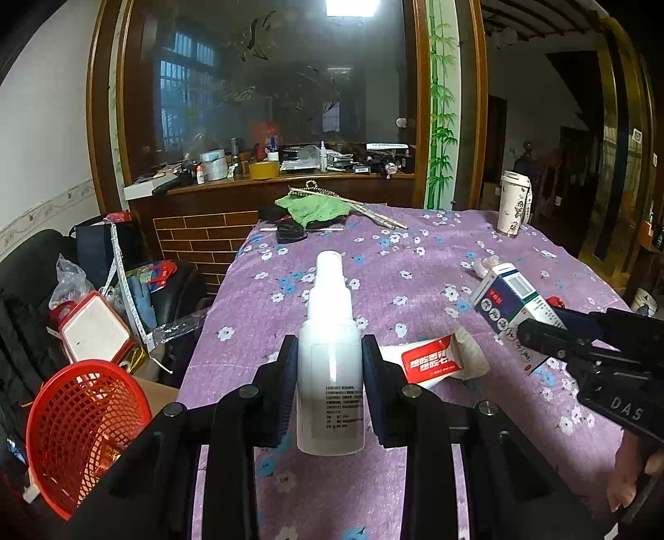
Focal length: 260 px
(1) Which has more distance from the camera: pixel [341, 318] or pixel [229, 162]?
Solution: pixel [229, 162]
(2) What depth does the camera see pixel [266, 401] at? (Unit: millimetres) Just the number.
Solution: 75
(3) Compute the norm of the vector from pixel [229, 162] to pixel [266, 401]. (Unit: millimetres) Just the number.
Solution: 1026
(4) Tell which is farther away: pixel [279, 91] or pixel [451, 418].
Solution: pixel [279, 91]
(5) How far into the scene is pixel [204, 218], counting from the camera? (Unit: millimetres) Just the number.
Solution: 874
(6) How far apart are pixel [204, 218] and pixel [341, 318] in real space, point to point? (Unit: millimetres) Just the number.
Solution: 933
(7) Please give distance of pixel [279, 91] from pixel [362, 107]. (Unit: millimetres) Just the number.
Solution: 331
